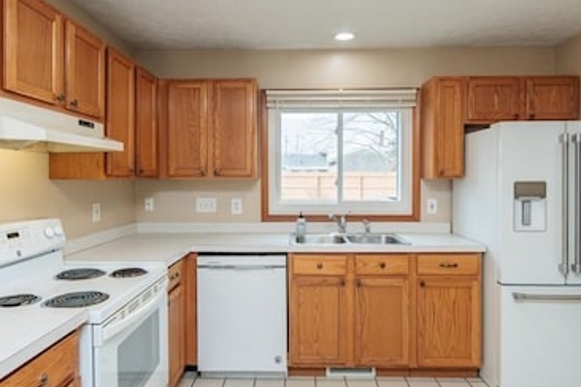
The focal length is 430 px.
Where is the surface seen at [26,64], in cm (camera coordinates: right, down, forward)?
(-105, -51, 171)

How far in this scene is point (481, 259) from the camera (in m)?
2.90

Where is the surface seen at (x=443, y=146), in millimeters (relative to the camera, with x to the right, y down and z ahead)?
(1142, -350, 3222)

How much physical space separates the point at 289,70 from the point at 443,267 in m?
1.92

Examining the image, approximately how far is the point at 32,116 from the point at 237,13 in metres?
1.49

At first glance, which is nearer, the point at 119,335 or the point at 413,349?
the point at 119,335

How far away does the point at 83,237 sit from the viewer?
2.76 metres

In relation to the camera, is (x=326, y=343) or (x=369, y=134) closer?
(x=326, y=343)

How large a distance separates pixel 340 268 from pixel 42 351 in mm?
1961

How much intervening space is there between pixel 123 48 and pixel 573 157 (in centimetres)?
322

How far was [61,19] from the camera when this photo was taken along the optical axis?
1.96 meters

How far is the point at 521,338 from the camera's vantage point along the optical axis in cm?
268

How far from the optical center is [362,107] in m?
3.53

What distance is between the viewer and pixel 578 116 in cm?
317

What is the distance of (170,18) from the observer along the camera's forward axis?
2.81m

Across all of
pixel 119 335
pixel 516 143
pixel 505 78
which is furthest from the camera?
pixel 505 78

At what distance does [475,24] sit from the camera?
9.70 ft

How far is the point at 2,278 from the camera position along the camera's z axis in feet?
6.08

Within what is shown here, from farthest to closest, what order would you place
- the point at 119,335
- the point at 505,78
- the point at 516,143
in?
the point at 505,78 → the point at 516,143 → the point at 119,335

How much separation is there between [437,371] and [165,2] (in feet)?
9.72

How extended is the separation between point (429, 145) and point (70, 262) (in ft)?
8.47

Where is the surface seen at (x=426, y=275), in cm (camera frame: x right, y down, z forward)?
(91, 55, 291)

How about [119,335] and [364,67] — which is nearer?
[119,335]
